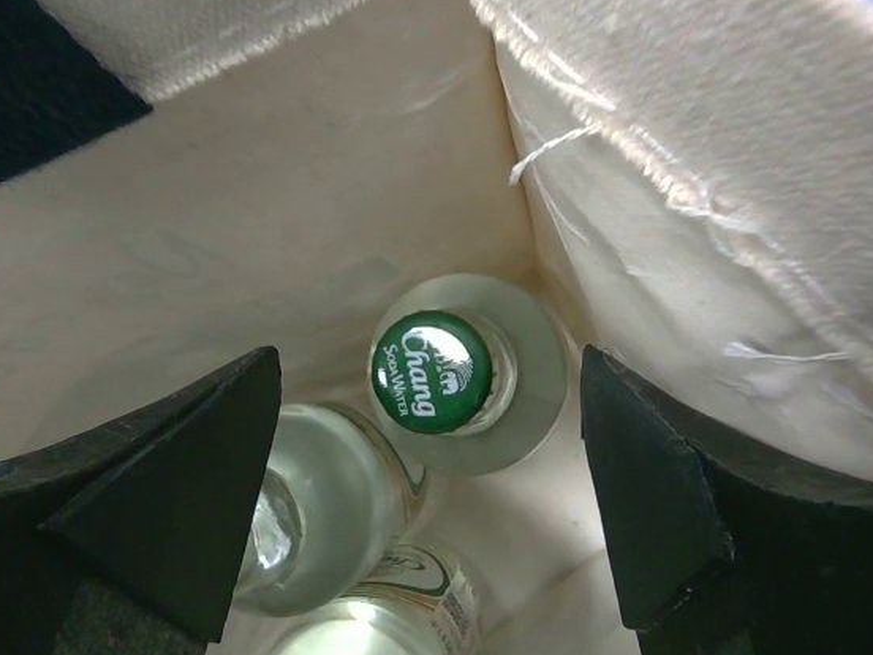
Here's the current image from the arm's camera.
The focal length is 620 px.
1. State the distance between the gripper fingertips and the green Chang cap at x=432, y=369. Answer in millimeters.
15 millimeters
